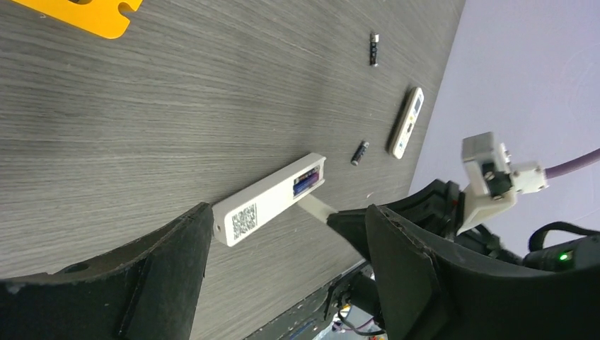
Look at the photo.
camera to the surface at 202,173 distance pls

242 mm, roughly.

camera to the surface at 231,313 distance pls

327 mm, roughly.

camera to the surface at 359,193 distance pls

525 mm, roughly.

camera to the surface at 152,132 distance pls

199 mm, roughly.

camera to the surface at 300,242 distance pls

407 mm, roughly.

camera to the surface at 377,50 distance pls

406 mm, roughly.

